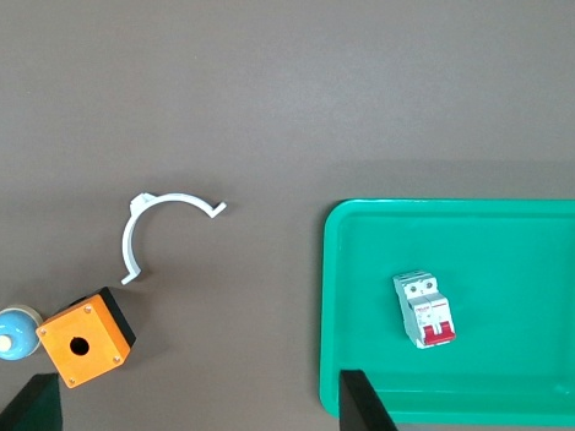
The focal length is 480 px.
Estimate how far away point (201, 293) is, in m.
0.573
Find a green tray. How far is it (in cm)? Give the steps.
Location: (526, 269)
Endpoints: (469, 423), (471, 200)
Size in pixels = √((471 - 469)² + (423 - 200)²) = 223 px
True size ≈ 26.6 cm
Depth = focal length · true size / size in pixels = 480 · 26.6 / 223 = 57.3 cm
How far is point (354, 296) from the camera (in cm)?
56.4
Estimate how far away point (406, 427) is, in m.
0.580
